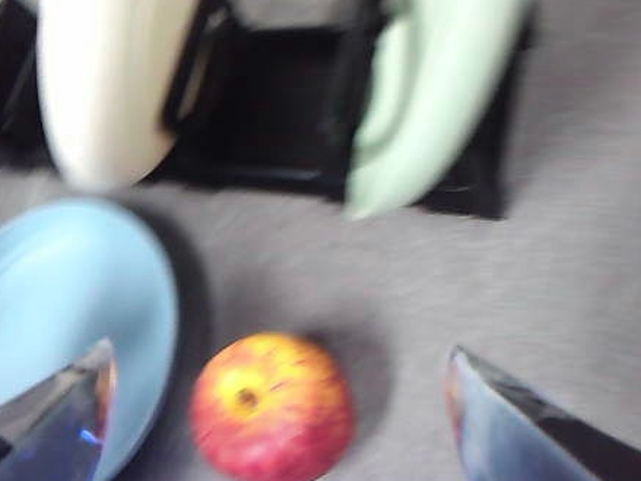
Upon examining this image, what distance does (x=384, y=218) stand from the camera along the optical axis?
1.217 feet

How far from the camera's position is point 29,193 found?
479mm

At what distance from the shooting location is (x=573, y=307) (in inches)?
12.57

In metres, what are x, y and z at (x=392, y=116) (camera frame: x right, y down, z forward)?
(0.040, -0.069, 0.370)

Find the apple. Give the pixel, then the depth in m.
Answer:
(273, 410), 0.282 m

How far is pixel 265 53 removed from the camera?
17.14 inches

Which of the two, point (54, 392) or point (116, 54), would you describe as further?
point (116, 54)

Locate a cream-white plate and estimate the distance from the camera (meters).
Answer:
(117, 28), 0.280 meters

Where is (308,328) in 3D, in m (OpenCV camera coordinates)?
(-0.006, 0.048, 0.362)

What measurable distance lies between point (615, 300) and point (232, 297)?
0.201 m

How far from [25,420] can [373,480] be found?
254mm

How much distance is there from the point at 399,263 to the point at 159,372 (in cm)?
14.8

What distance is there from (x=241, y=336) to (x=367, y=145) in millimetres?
129

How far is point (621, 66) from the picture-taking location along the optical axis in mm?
354

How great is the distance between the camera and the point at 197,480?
1.157ft

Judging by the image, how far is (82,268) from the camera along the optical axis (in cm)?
42.8

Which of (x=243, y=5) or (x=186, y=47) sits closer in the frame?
(x=186, y=47)

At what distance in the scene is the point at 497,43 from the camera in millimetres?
224

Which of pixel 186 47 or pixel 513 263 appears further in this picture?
pixel 186 47
